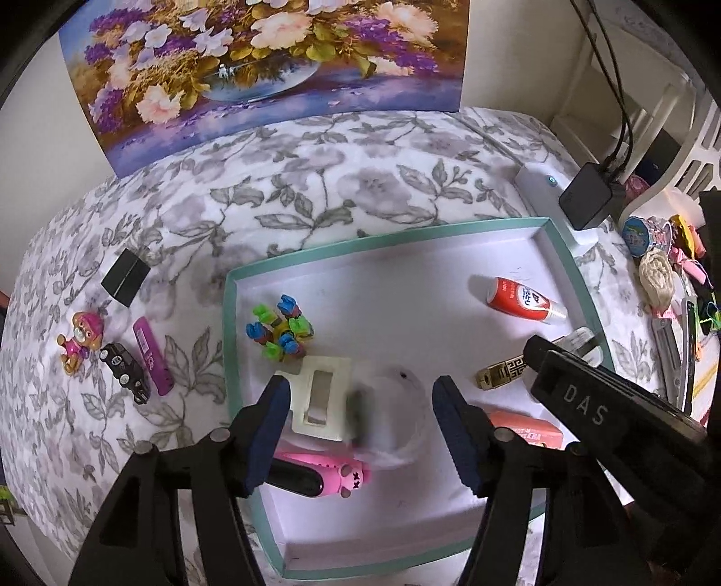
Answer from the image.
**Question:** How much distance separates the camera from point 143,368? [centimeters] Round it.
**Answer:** 20 centimeters

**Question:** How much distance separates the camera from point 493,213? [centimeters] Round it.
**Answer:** 25 centimeters

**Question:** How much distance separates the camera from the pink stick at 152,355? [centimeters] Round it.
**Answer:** 19 centimeters

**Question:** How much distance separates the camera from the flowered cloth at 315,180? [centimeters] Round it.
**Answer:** 26 centimeters

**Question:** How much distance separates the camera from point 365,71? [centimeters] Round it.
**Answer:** 26 centimeters

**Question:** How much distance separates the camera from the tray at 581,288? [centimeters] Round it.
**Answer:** 19 centimeters

